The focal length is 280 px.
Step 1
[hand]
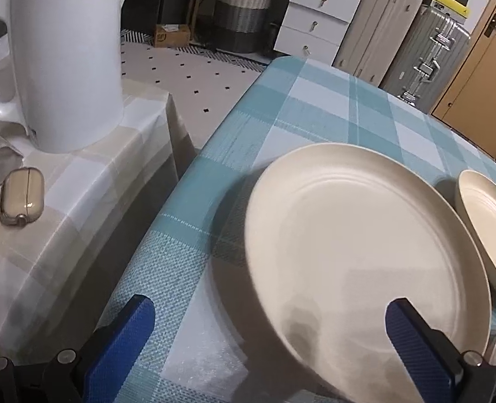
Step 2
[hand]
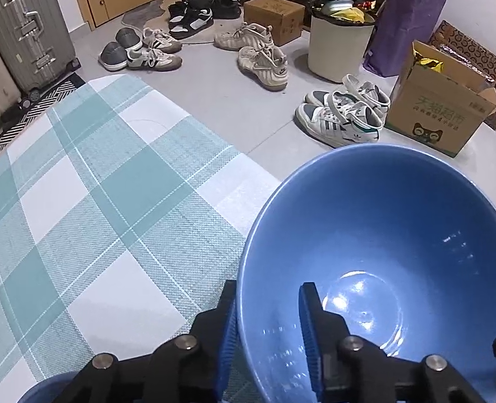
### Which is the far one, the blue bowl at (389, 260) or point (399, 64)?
point (399, 64)

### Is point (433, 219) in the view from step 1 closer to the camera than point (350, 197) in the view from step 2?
nope

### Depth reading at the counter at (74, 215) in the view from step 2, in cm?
26.4

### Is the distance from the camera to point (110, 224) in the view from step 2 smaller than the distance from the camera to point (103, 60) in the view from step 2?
yep

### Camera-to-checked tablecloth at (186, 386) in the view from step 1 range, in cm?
12.5

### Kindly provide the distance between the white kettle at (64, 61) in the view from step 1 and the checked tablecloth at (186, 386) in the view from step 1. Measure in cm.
35.9

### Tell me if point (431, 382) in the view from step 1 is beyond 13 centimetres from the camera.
nope

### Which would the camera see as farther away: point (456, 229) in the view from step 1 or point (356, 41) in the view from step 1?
point (356, 41) in the view from step 1

